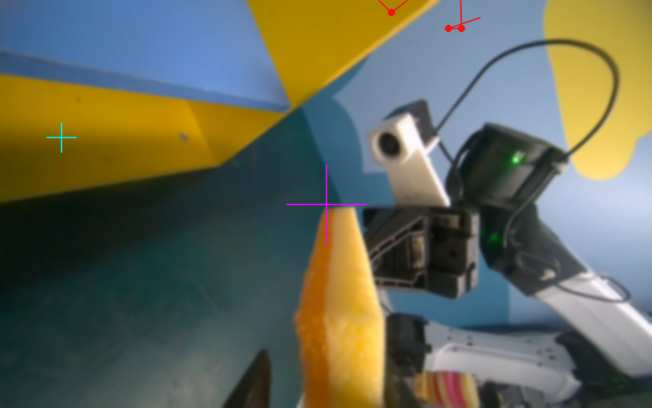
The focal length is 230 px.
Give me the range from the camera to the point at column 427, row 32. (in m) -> 0.513 m from the camera.
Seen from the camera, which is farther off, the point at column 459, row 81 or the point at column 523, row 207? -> Farther: the point at column 459, row 81
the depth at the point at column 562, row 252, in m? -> That's 0.237 m.
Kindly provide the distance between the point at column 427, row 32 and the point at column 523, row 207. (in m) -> Approximately 0.482 m.
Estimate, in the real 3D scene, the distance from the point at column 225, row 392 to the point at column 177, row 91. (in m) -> ~0.262 m
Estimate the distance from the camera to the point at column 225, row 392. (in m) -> That's 0.242 m.
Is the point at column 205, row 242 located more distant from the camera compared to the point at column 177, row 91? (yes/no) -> Yes
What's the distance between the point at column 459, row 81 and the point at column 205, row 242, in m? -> My estimate is 0.610 m.
